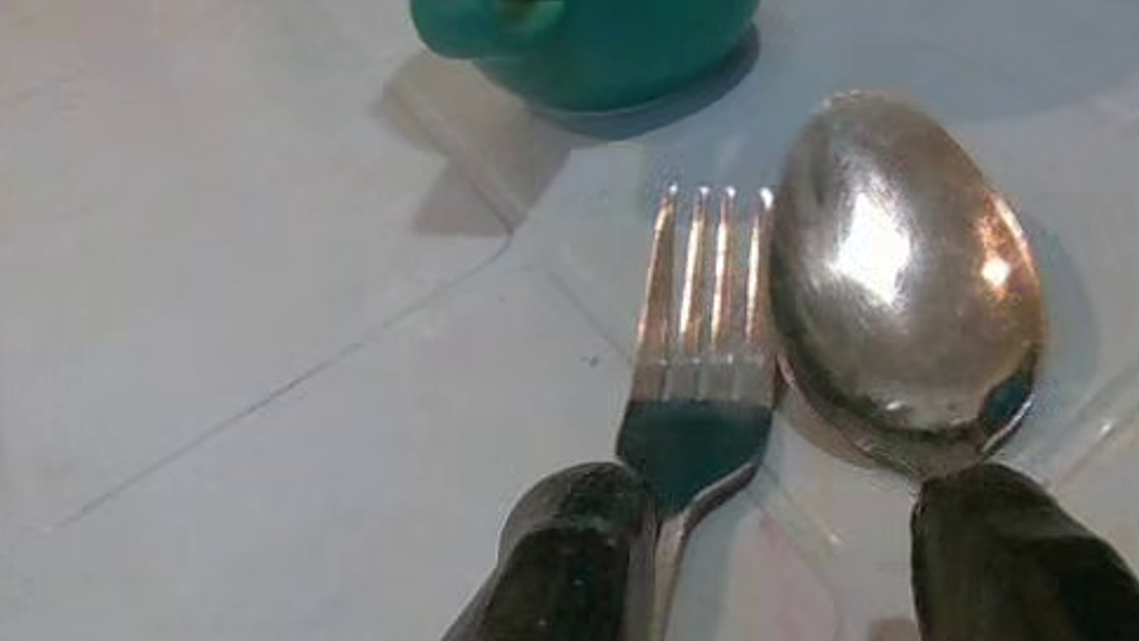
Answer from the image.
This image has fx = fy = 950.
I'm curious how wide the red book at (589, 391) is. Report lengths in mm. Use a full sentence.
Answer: This image doesn't seem to have a red book in it.
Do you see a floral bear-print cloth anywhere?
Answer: Nope
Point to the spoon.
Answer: (907, 280)
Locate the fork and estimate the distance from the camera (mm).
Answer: (703, 351), 145mm
